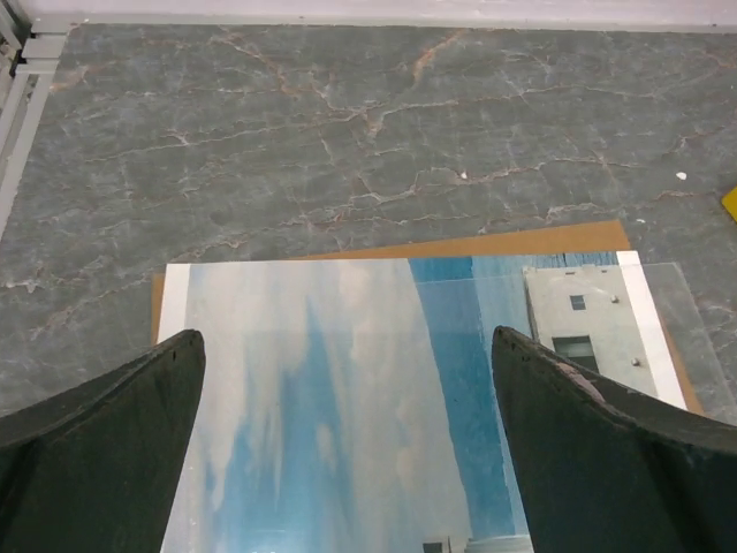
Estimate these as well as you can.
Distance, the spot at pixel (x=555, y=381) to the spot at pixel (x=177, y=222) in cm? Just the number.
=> 27.6
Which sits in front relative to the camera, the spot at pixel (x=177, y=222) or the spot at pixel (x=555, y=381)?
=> spot at pixel (x=555, y=381)
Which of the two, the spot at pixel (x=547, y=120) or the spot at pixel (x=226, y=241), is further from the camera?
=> spot at pixel (x=547, y=120)
